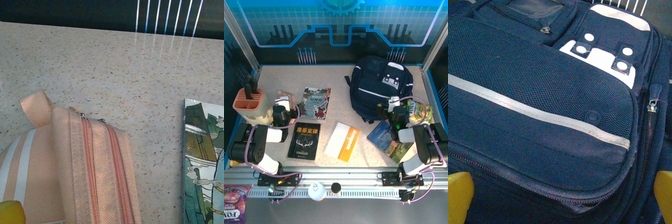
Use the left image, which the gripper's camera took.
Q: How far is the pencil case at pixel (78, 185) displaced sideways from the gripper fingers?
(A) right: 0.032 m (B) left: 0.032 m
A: B
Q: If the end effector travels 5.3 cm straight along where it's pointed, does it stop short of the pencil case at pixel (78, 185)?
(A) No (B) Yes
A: A
